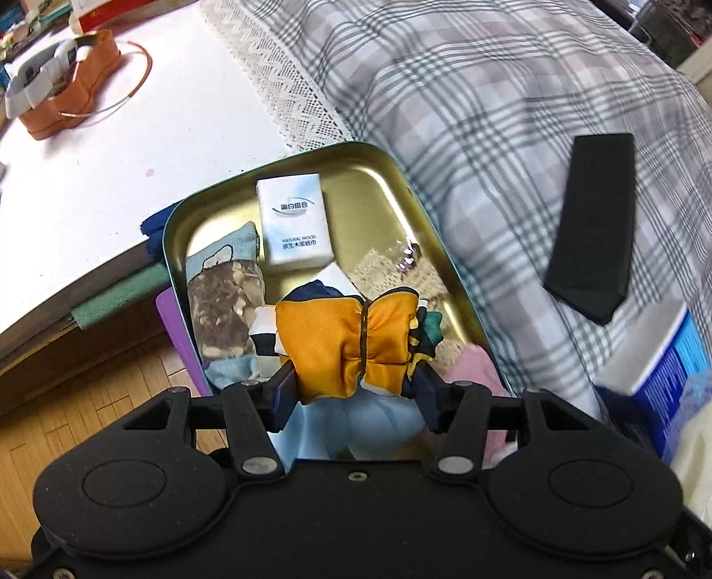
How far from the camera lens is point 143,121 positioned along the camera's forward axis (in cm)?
28.3

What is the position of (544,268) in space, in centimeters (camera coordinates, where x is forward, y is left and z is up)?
(22.1, -13.7, 1.7)

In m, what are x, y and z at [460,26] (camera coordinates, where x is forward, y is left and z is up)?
(0.261, -0.108, 0.284)

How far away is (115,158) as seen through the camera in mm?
269

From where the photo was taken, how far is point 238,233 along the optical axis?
208 millimetres

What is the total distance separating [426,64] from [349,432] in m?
0.31

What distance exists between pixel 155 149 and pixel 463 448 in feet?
1.20

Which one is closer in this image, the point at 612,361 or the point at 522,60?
the point at 612,361

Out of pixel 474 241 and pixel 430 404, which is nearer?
pixel 430 404

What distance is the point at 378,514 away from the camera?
4.9 cm

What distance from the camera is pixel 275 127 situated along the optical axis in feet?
1.00

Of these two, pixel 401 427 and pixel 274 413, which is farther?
pixel 401 427

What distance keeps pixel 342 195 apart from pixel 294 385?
7.56 inches

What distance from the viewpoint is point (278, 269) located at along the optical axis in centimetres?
23.5

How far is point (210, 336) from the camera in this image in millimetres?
200

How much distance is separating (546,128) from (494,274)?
0.15 m

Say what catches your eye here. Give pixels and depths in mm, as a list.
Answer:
- gold tin tray [383, 172]: 278 mm
- white tissue pack [294, 221]: 239 mm
- patterned sock [223, 307]: 202 mm
- white table [111, 156]: 268 mm
- black foam block [592, 223]: 198 mm
- yellow patterned scrunchie [352, 345]: 128 mm

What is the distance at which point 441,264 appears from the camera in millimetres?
259
